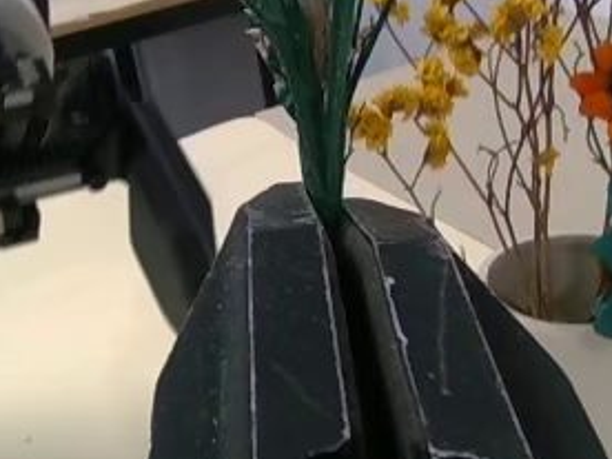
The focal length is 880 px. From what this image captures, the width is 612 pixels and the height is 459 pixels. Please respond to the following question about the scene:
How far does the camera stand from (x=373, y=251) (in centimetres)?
7.8

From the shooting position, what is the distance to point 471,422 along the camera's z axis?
0.064 meters

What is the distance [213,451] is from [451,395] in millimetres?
18

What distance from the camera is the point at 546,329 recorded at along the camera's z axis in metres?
0.239

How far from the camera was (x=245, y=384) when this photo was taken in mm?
64

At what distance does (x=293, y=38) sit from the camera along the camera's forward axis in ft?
0.306

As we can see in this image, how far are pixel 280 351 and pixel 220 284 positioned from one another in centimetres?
1.1

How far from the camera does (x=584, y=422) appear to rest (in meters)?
0.068

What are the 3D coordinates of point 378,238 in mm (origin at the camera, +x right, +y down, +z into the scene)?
(6, 1, 80)

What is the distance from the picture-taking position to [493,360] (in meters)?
0.069

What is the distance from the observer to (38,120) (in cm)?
19.7

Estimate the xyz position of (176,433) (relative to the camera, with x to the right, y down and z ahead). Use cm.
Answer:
(-0.9, 1.4, 6.3)

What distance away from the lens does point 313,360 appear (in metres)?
0.065

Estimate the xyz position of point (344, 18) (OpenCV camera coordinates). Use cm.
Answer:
(0.4, -2.2, 8.9)
